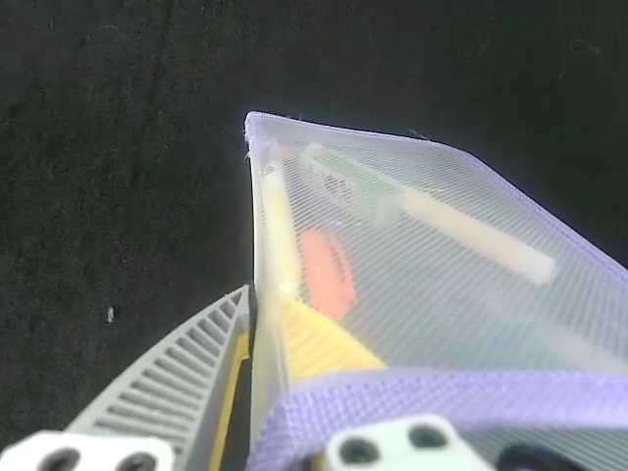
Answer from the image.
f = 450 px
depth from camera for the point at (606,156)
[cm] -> 26 centimeters.
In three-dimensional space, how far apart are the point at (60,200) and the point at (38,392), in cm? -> 11 centimeters.
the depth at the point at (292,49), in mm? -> 240 millimeters.
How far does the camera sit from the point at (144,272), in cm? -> 25 centimeters.
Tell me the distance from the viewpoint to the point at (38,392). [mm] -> 249 millimeters.
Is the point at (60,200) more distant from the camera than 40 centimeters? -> No.
